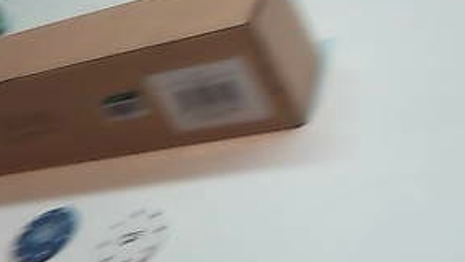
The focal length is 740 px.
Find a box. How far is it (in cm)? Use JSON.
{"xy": [210, 61], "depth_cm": 38.1}
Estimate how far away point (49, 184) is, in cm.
44.9
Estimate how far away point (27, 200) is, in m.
0.443
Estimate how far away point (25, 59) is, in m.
0.445
